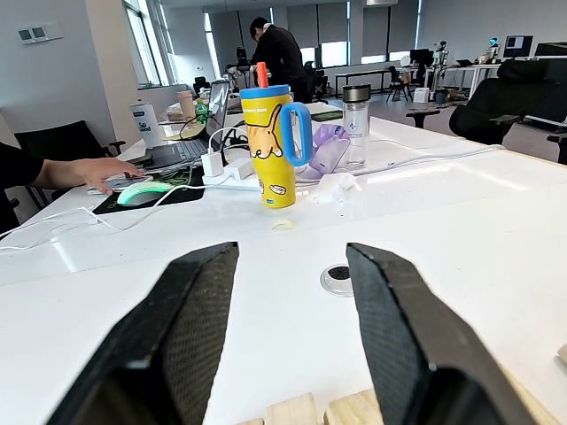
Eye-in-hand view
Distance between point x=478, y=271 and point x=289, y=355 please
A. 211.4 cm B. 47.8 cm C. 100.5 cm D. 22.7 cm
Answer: D
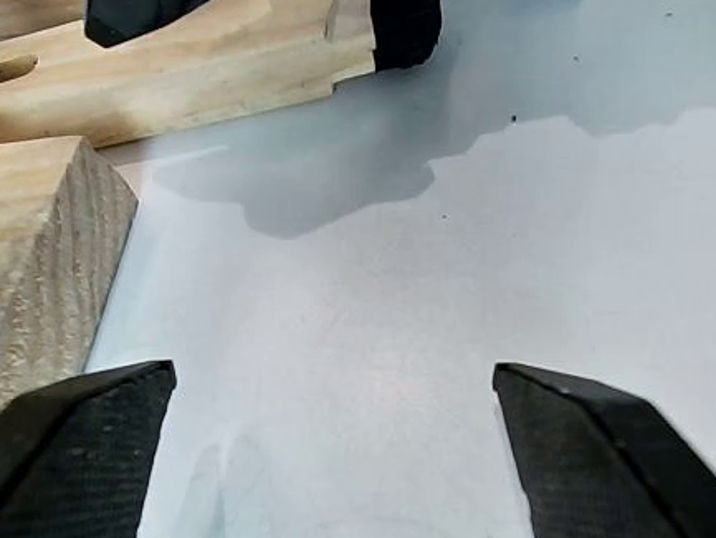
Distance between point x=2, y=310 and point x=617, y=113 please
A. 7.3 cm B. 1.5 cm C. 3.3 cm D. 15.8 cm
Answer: D
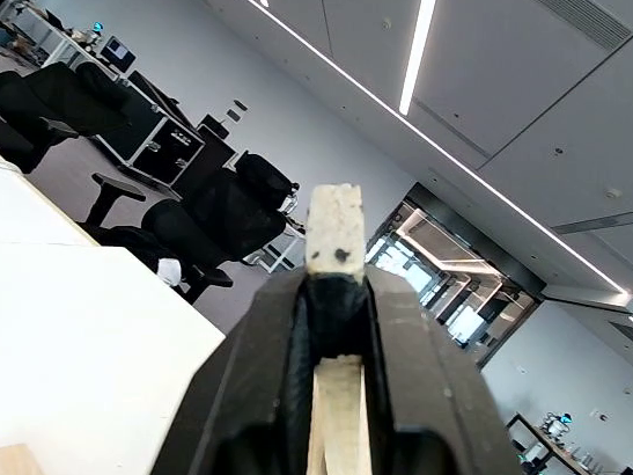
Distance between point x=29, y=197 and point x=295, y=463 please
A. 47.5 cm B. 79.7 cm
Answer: B
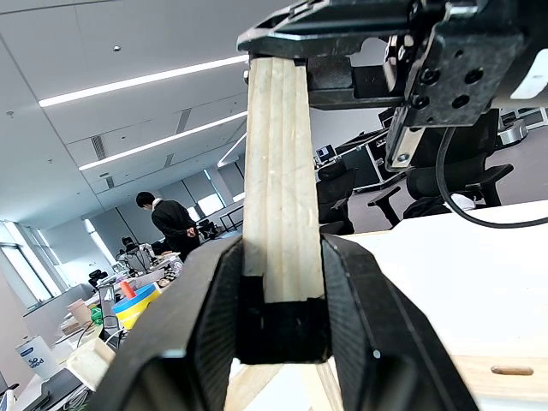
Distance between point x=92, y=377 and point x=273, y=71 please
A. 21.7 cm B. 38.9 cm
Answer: A
